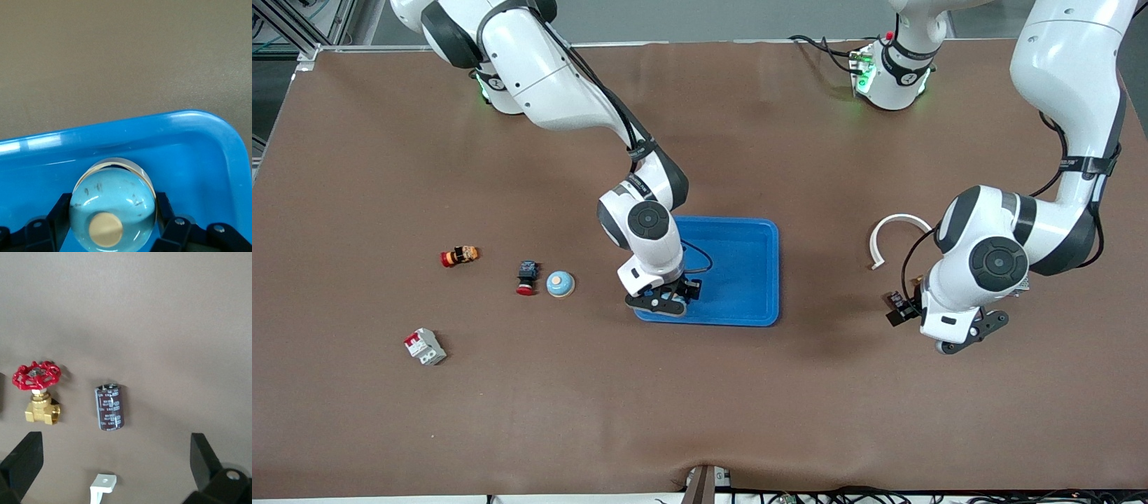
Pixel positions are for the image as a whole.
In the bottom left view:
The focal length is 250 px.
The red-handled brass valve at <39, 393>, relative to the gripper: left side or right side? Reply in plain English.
To reach the red-handled brass valve at <39, 393>, the hand has to go left.
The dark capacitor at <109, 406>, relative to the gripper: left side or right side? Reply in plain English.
To reach the dark capacitor at <109, 406>, the hand has to go left.
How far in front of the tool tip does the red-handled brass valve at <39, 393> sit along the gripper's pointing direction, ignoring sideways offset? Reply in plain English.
Projected onto the approach axis, the distance from the fingertips to the red-handled brass valve at <39, 393> comes to 12 cm.
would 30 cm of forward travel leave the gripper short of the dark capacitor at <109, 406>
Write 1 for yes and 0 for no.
0
